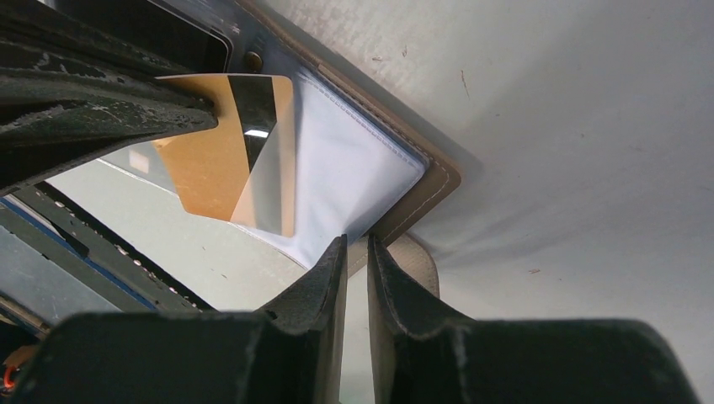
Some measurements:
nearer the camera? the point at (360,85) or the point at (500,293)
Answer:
point at (360,85)
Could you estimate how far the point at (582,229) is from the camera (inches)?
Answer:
4.7
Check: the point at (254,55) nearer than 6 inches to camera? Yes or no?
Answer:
yes
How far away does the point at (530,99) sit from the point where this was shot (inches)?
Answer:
3.9
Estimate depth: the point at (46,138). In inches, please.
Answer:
4.2
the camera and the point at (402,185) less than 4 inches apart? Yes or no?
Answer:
no
